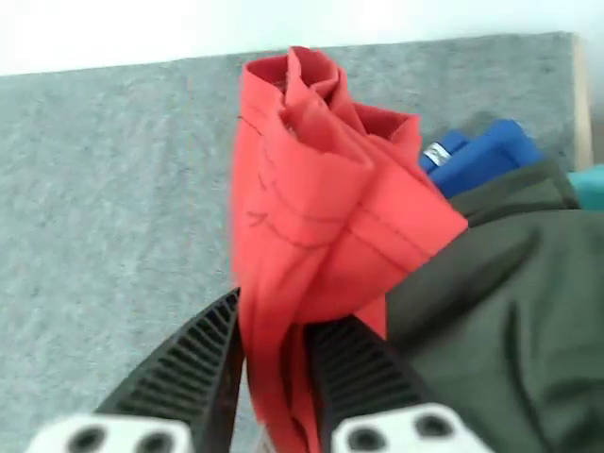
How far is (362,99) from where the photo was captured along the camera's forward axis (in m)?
0.301

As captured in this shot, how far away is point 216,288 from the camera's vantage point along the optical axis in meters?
0.309

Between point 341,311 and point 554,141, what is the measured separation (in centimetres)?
22.5

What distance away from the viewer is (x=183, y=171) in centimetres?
32.9

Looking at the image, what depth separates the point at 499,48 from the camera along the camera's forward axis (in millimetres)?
279

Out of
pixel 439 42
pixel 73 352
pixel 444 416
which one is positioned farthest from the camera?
pixel 73 352

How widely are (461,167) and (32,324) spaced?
0.354 meters

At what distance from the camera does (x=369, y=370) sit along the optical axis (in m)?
0.091

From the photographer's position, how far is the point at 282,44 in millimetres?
323

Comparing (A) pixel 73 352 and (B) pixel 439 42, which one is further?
(A) pixel 73 352

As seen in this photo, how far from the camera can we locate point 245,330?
4.37 inches

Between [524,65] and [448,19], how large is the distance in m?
0.057

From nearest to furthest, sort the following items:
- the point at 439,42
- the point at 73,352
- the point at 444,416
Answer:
the point at 444,416, the point at 439,42, the point at 73,352

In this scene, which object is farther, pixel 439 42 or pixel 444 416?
pixel 439 42

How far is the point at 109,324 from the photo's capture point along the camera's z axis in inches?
13.17

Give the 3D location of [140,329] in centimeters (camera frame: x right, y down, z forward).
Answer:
(-11.8, 8.3, 32.6)

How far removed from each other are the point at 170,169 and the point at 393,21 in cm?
19.4

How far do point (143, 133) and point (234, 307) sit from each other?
0.267 meters

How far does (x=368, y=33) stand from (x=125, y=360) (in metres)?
0.301

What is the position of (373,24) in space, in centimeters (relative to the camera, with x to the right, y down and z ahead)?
(5.3, -13.7, 30.0)

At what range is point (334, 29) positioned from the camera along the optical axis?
0.309 meters

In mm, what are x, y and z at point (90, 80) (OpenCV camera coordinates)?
(-176, -119, 368)

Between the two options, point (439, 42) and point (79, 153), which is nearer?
point (439, 42)
